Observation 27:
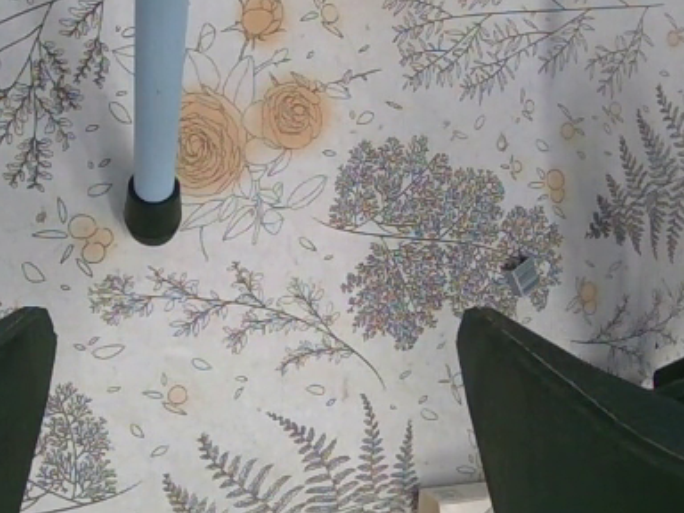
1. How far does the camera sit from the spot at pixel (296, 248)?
Around 11.9 inches
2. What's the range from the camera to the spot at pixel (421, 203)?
Around 13.1 inches
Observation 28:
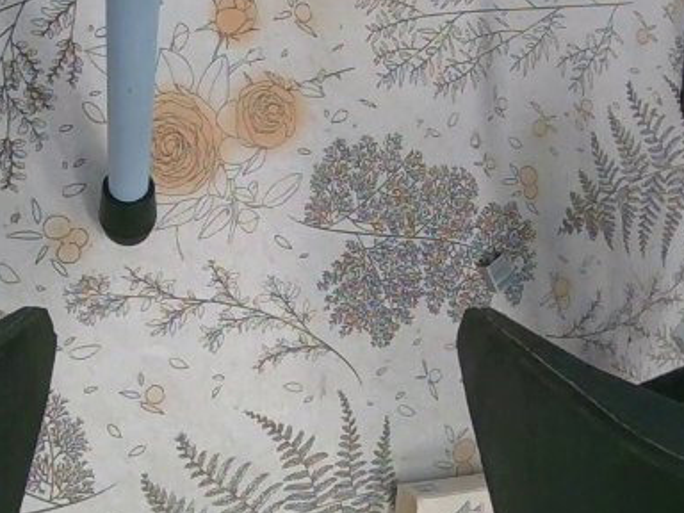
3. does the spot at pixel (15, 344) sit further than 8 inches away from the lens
No
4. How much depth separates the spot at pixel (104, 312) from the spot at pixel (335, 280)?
Around 2.0 inches
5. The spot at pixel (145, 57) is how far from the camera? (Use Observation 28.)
Around 7.6 inches
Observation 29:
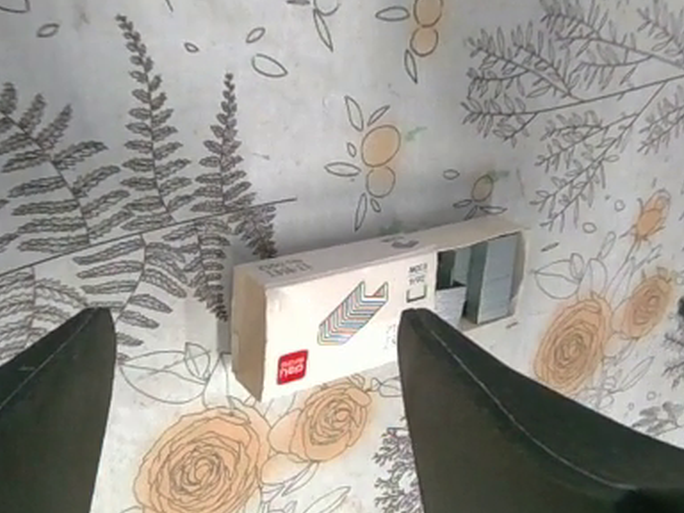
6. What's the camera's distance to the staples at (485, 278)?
Around 8.9 inches
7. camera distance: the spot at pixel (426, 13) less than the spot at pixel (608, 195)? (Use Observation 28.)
Yes
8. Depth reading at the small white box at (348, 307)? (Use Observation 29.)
Around 7.6 inches
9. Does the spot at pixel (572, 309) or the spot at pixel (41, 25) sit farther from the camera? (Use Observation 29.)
The spot at pixel (572, 309)
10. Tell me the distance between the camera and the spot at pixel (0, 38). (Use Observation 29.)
Around 5.5 inches
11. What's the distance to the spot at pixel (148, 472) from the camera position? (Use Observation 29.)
Around 7.7 inches
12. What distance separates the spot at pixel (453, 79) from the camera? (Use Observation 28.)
Around 13.6 inches
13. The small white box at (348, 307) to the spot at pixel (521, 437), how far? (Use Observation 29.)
Around 4.2 inches
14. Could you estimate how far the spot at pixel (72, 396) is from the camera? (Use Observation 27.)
Around 10.4 inches
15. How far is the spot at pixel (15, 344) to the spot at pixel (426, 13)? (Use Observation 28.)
Around 10.3 inches
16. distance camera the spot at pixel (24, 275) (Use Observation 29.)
Around 6.2 inches
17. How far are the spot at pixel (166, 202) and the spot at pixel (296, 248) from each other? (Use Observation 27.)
Around 2.7 inches
